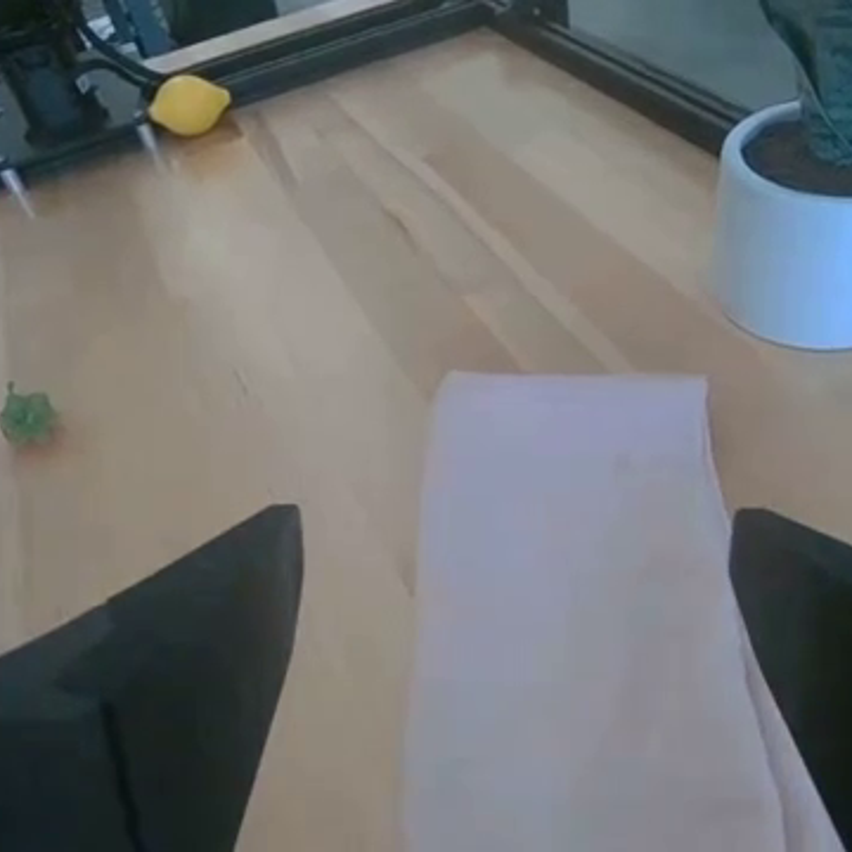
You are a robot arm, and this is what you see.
Wrist-cam up/down from the tool axis toward the tan sheet at 595,741 ... down
measured fingertip distance to the white pot at 822,259 ... 256mm
side offset from the fingertips to the tan sheet at 595,741 ... right 29mm
gripper advance to level with the tan sheet at 595,741 ... 89mm
